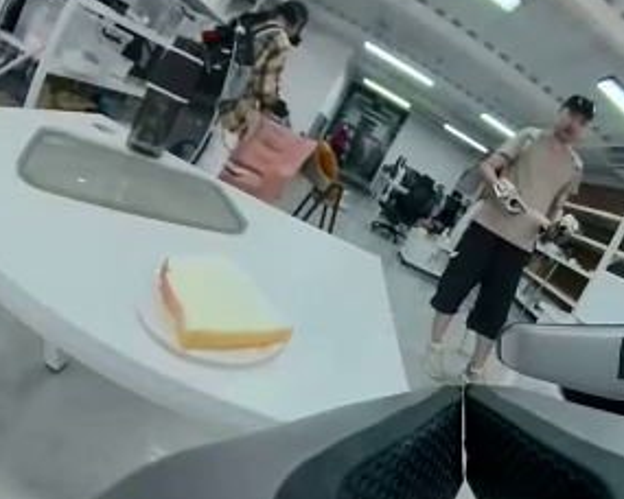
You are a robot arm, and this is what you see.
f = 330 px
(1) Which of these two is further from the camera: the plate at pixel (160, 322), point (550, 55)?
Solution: point (550, 55)
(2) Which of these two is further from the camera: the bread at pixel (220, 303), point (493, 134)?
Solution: point (493, 134)
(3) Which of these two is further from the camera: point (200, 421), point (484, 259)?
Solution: point (484, 259)
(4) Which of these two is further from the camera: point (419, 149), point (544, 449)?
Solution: point (419, 149)
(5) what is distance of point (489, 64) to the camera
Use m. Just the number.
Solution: 3.32
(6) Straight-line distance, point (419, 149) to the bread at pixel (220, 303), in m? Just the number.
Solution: 5.46
